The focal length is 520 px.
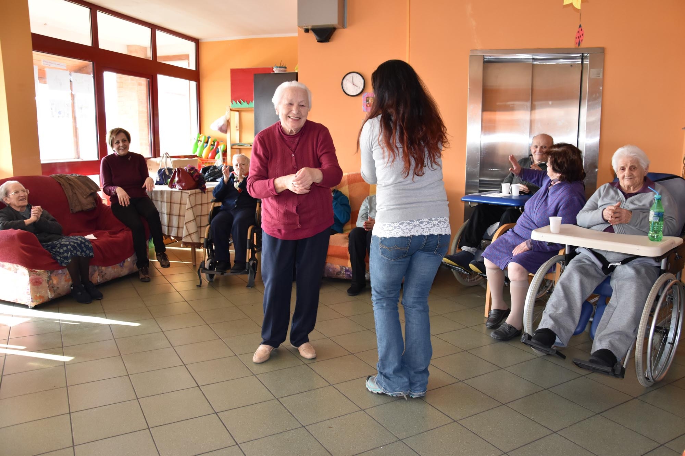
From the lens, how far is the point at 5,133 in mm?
5211

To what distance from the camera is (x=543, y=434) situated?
2.14 m

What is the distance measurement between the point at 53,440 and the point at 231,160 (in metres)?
6.71

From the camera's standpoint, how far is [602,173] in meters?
4.54

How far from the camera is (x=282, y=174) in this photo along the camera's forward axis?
264 cm

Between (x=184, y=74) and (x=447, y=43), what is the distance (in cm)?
514

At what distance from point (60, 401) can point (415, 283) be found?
67.7 inches

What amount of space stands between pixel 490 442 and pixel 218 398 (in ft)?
4.04

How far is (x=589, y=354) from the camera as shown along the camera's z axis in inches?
119

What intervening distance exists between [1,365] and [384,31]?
4.05 meters

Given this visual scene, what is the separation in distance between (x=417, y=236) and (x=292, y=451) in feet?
3.23

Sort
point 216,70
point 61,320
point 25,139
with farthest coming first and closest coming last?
point 216,70, point 25,139, point 61,320

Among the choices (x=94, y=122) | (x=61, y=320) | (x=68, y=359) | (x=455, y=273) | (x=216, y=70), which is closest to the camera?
(x=68, y=359)

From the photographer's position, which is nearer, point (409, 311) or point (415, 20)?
point (409, 311)

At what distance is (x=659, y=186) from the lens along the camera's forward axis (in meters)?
2.90

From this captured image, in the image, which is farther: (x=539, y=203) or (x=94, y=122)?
(x=94, y=122)

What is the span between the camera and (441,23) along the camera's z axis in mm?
4754

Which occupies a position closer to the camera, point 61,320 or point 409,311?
point 409,311

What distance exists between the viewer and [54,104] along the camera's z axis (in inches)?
243

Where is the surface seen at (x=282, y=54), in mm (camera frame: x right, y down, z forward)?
(-978, -2811, 8414)

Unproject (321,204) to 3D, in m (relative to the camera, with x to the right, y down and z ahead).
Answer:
(-0.11, -0.12, 2.72)

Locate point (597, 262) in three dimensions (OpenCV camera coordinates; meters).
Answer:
(1.39, 0.19, 2.84)

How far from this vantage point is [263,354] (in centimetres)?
283
